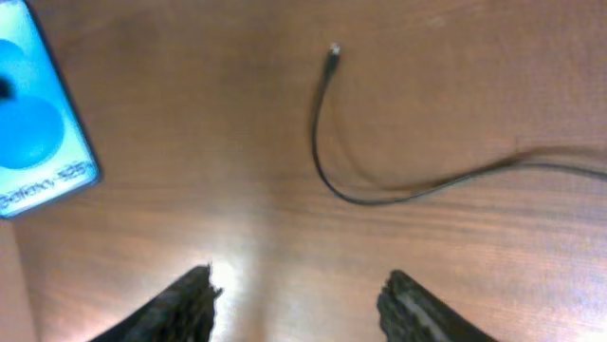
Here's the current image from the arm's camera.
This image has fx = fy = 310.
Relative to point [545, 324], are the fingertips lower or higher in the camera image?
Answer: higher
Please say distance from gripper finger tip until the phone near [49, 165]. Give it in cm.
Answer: 22.1cm
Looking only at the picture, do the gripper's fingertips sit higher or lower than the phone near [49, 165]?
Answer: lower
